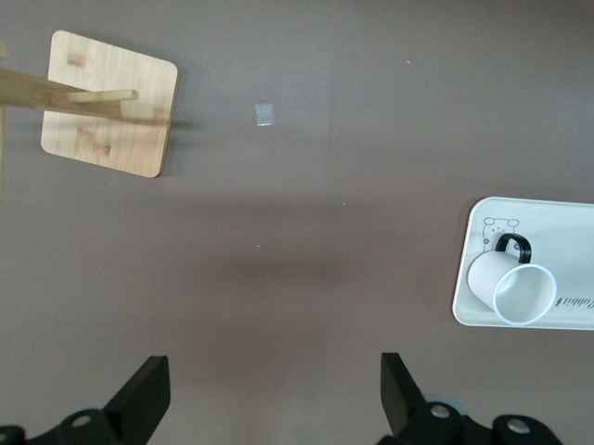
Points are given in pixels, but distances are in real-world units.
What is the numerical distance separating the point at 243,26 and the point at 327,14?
0.11 m

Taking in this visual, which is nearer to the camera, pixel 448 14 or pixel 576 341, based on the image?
pixel 448 14

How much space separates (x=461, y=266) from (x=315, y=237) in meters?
0.24

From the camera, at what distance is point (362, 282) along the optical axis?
57.8 cm

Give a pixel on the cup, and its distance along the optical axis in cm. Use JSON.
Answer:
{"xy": [511, 288], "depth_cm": 58.8}

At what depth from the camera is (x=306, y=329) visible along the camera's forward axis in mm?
590

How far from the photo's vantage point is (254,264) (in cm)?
55.9

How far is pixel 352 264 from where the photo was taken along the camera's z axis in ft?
1.87

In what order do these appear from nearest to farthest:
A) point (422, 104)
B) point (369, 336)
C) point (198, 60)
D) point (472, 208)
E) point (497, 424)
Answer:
point (497, 424) < point (198, 60) < point (422, 104) < point (472, 208) < point (369, 336)

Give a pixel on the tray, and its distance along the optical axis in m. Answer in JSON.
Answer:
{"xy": [570, 228], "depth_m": 0.581}

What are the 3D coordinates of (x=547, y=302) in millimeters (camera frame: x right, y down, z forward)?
(359, 111, 518)

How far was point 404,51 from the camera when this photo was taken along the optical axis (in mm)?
502

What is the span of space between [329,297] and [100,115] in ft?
1.34

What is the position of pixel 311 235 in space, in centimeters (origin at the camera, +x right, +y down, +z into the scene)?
(1.8, 1.4, 55.4)

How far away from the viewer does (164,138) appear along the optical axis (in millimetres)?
500

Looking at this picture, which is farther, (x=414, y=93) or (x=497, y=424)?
(x=414, y=93)

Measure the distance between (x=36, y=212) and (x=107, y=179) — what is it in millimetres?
116

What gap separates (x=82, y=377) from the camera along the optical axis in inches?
22.91

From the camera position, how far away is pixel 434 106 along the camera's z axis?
0.52 m
